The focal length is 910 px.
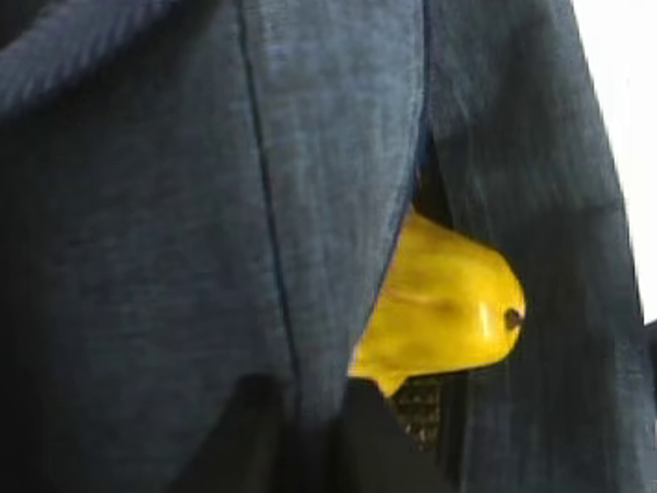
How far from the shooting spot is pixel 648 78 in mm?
464

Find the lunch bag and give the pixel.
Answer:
[69,193]

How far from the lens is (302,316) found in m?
0.11

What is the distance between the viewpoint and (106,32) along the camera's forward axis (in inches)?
4.50

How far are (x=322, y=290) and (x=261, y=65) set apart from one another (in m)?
0.03

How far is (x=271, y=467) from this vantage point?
94 millimetres

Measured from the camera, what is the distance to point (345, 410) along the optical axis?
0.11 m

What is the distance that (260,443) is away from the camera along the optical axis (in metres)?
0.10

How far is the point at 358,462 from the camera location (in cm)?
9.4

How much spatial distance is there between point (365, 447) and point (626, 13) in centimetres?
41.6

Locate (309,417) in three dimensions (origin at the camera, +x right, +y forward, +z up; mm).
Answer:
(-2, 104, -19)

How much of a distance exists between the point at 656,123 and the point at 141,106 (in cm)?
39.6

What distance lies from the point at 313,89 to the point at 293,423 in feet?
0.13

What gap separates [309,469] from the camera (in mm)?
99

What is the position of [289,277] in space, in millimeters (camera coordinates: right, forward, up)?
(-5, 107, -4)
